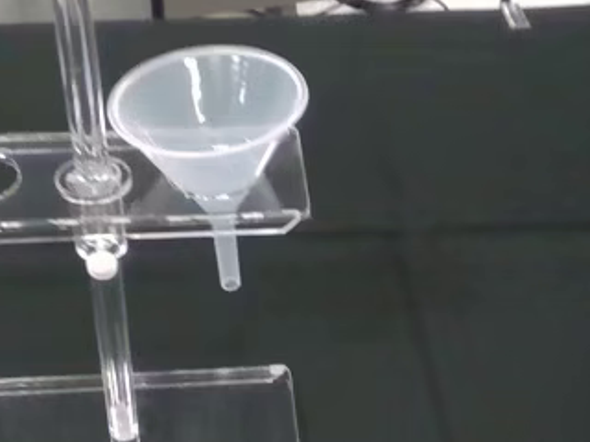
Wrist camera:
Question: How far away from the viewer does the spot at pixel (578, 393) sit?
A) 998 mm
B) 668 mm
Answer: B

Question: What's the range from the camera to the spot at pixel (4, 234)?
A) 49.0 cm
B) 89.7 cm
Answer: A

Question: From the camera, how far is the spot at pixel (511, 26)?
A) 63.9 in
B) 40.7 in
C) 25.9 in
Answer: B

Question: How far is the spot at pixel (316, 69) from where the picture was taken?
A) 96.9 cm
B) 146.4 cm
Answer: A

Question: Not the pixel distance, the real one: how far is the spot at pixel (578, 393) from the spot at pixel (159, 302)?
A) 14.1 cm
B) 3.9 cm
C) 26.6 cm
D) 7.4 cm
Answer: C

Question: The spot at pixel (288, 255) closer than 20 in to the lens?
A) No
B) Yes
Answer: A

